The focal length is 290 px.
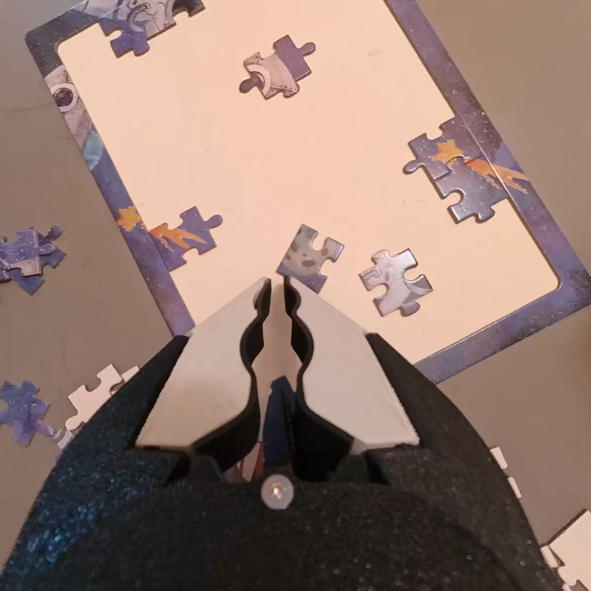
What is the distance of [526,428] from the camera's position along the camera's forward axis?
0.507 feet

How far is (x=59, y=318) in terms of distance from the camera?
6.30 inches

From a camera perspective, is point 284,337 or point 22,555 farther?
point 284,337

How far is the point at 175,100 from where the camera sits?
0.578 feet

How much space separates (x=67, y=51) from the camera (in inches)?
7.01

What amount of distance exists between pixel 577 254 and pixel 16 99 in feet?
1.118

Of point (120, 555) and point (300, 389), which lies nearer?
point (120, 555)

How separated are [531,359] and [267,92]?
0.691 feet

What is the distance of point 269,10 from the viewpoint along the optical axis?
18.2 centimetres

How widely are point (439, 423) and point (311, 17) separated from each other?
0.748ft

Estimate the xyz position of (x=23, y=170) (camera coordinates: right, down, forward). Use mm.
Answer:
(-166, -75, 170)

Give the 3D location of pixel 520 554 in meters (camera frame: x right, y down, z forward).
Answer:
(0.037, 0.043, 0.047)

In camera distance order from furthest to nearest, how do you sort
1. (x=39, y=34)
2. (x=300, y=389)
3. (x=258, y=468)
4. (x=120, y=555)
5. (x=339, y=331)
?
(x=39, y=34) → (x=258, y=468) → (x=339, y=331) → (x=300, y=389) → (x=120, y=555)

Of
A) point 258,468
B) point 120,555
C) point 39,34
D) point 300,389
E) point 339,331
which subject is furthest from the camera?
point 39,34

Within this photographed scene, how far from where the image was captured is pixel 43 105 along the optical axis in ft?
0.575

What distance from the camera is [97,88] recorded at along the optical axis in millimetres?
176

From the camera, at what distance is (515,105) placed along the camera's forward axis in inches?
6.88

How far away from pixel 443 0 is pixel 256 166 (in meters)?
0.146

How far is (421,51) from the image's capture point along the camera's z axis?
178 millimetres

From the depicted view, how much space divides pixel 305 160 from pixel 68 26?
0.172 m

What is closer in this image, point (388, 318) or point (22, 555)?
point (22, 555)

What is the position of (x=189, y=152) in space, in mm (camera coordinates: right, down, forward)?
(-64, -84, 172)

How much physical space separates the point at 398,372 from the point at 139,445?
68 mm
